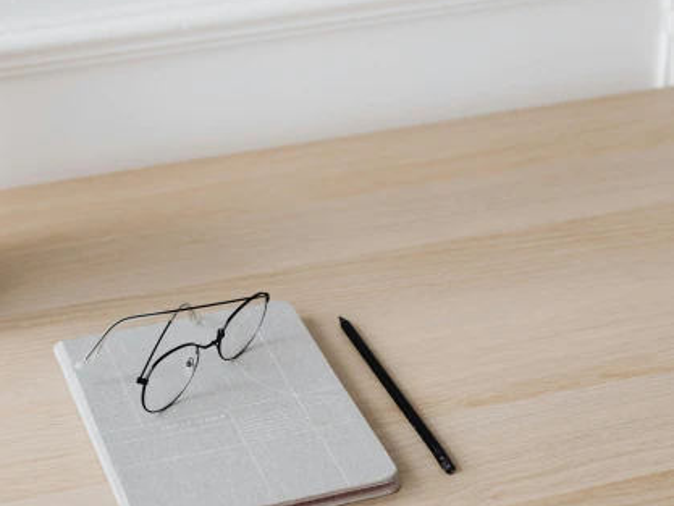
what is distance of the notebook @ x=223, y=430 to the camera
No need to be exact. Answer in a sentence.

The camera is separated from the notebook @ x=223, y=430 by 1.2m.

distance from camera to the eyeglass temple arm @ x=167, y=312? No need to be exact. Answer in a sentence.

The eyeglass temple arm @ x=167, y=312 sits 1.3m from the camera.

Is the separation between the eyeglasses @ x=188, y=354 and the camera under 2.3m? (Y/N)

Y.

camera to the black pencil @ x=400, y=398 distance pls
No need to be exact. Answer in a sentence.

The distance from the camera to the black pencil @ x=400, y=398 comes out to 1.3m.

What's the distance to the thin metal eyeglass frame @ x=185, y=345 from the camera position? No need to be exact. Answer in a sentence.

The thin metal eyeglass frame @ x=185, y=345 is at a depth of 1.3m.

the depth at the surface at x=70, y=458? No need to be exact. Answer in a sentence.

Judging by eye, the surface at x=70, y=458 is 1.2m from the camera.

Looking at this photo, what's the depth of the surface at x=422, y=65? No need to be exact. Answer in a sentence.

The camera sees the surface at x=422, y=65 at a depth of 1.6m.

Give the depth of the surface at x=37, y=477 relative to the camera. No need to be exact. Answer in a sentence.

The distance between the lens and the surface at x=37, y=477 is 1.2m.

